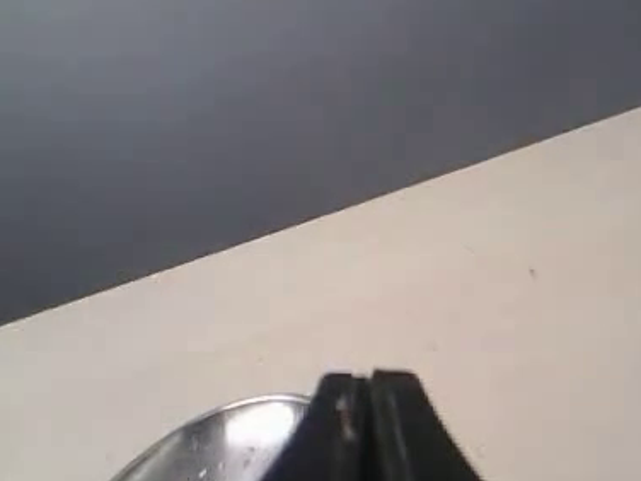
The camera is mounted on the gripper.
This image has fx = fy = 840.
How far away from the viewer does point <307, 70> sit (centimeters)? -> Point <307, 70> sits about 92.1 centimetres away.
Okay, how far behind point <491, 473> does point <294, 70> sit (centimeters)? -> Something like 51.0 centimetres.
Which has the lower depth value, point <127, 140> or point <5, 304>? -> That's point <127, 140>.
How far does the camera sit from point <181, 357> (centimeters)? -> Roughly 65.7 centimetres from the viewpoint.
From the viewpoint of this shot, is point <69, 256> under 200 centimetres away? -> yes
